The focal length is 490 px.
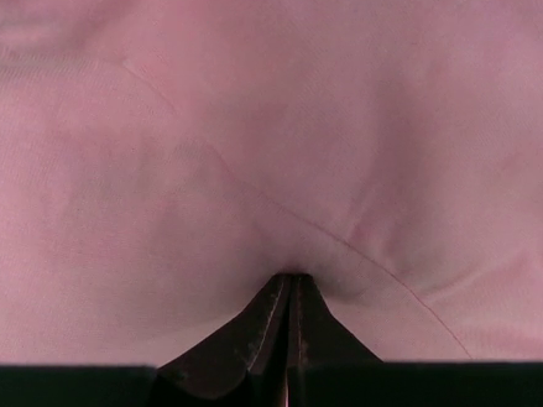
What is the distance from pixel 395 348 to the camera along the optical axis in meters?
0.163

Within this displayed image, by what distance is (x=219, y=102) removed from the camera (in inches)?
4.87

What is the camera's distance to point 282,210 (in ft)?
0.445

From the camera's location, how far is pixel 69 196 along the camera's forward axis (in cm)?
13.0

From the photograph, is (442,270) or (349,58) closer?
(349,58)

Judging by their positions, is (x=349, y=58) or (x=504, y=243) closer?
(x=349, y=58)

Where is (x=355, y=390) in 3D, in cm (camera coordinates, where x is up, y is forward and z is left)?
(-1.3, 3.2, -0.6)

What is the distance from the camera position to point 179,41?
0.380 ft

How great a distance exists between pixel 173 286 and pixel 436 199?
8.0 centimetres

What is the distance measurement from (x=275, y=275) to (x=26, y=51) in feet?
0.270

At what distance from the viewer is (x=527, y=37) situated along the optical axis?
0.119 meters

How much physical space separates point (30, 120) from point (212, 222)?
1.99 inches

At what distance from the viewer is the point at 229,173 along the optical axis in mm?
130

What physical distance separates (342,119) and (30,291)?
10.1 centimetres

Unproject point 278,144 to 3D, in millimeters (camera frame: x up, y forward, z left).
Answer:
(16, 129, -2)

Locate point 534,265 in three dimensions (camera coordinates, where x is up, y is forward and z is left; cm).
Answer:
(-2.0, 14.9, -8.6)

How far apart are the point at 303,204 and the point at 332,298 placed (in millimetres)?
35

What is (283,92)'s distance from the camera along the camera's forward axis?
123 millimetres

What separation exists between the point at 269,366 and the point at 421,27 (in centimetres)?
8.7

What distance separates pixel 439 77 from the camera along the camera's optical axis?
0.123 metres
